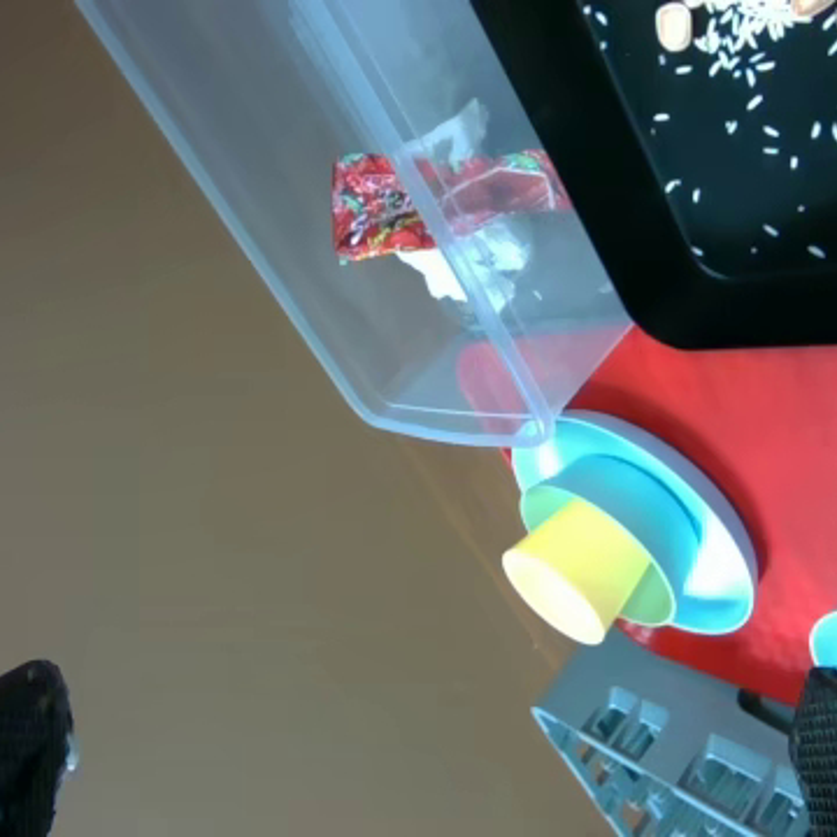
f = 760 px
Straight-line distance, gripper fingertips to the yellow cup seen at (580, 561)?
35.3 cm.
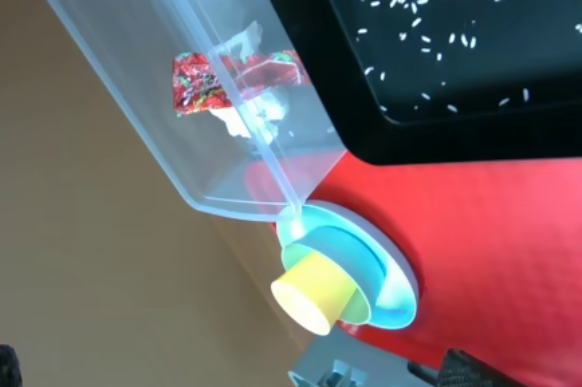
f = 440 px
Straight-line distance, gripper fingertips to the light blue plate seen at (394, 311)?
42.4 cm.
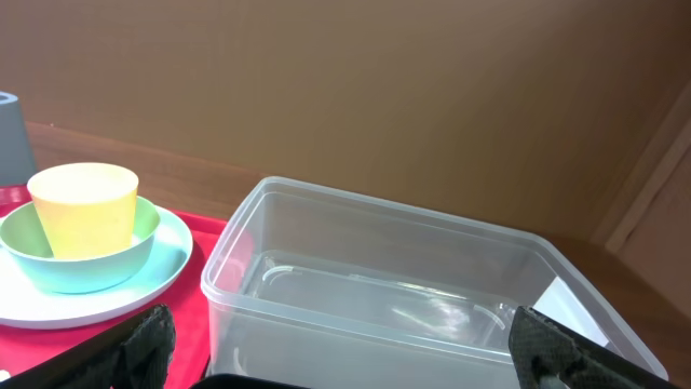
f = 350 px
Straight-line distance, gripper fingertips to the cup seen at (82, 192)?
28.1 cm.
